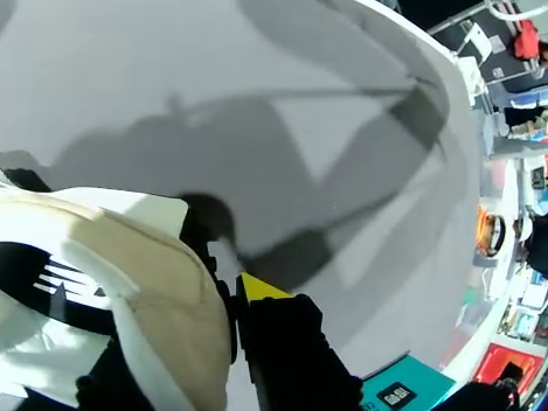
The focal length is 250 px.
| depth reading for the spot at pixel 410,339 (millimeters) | 367 |
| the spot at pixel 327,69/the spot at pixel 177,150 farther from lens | spot at pixel 327,69 |
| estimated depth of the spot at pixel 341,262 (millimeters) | 269 |
